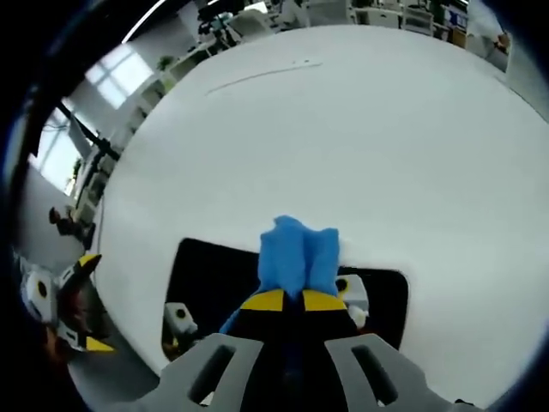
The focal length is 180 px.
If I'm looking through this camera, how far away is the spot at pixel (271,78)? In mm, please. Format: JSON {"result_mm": 302}
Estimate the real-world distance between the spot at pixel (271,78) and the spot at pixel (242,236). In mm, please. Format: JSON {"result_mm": 325}
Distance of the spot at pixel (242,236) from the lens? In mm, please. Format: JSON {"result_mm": 171}
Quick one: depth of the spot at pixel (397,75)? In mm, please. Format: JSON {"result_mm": 214}
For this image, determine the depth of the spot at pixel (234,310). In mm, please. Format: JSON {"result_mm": 136}
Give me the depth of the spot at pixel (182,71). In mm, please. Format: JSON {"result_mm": 2636}
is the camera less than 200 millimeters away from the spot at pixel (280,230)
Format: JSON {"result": true}
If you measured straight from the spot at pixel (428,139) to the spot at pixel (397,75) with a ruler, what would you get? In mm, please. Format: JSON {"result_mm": 177}
